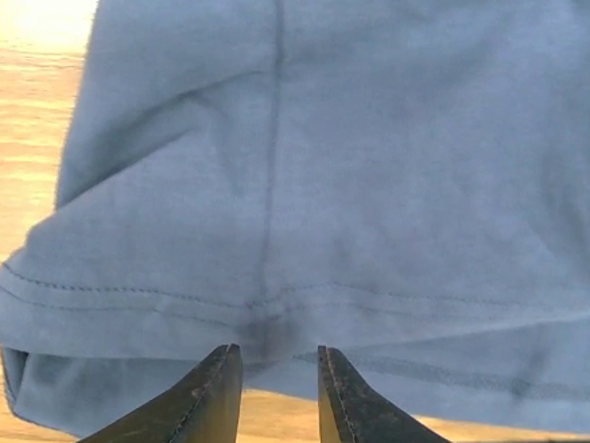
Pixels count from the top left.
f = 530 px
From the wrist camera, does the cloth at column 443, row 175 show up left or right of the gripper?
right
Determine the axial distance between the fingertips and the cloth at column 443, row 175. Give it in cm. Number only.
5
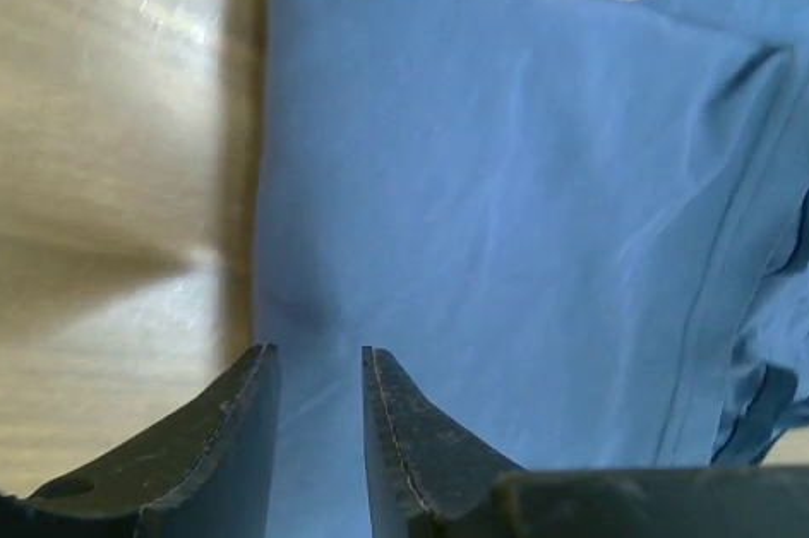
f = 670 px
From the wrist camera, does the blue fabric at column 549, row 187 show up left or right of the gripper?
right
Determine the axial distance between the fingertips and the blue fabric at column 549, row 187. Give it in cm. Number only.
7
